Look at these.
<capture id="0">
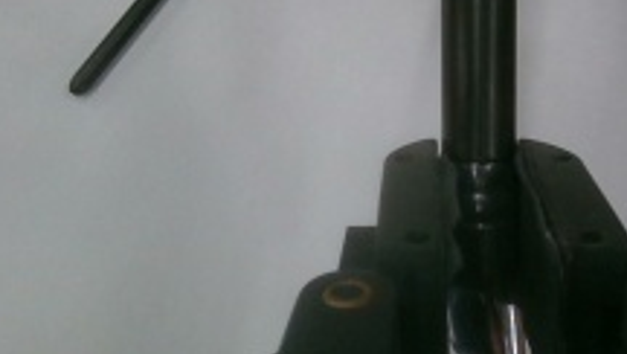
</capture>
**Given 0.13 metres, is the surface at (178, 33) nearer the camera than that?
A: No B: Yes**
A: No

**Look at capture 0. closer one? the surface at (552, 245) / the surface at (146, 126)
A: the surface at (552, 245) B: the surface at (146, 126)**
A: the surface at (552, 245)

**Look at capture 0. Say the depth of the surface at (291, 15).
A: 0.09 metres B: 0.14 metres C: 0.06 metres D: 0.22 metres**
D: 0.22 metres

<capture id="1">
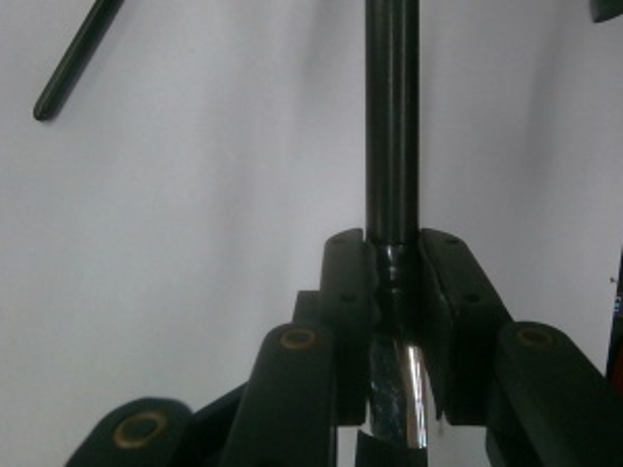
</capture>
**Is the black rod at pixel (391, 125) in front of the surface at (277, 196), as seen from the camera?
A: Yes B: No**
A: Yes

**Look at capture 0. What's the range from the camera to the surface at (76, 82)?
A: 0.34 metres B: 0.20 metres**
B: 0.20 metres

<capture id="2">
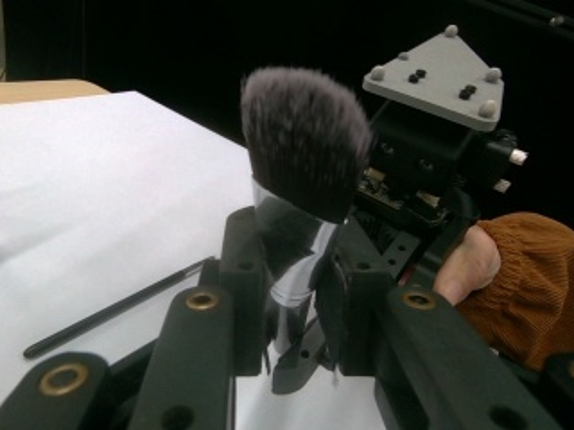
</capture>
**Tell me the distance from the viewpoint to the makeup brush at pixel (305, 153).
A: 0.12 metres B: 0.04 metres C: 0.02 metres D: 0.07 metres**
D: 0.07 metres

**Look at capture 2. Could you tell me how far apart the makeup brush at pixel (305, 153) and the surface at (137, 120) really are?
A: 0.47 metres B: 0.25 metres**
A: 0.47 metres

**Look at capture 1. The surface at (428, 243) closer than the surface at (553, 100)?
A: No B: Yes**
B: Yes

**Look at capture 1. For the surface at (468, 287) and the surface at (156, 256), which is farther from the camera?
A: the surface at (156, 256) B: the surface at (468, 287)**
A: the surface at (156, 256)

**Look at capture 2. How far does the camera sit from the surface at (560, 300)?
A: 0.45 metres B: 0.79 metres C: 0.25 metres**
C: 0.25 metres

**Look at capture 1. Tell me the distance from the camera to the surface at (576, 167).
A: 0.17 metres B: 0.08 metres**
A: 0.17 metres

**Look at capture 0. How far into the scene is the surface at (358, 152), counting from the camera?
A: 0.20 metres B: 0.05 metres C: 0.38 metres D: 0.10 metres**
A: 0.20 metres

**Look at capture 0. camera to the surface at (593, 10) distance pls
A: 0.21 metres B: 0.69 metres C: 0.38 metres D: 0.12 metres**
A: 0.21 metres

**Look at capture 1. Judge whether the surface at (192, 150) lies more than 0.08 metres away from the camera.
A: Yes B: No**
A: Yes

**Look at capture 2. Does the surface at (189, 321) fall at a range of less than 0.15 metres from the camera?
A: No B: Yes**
B: Yes

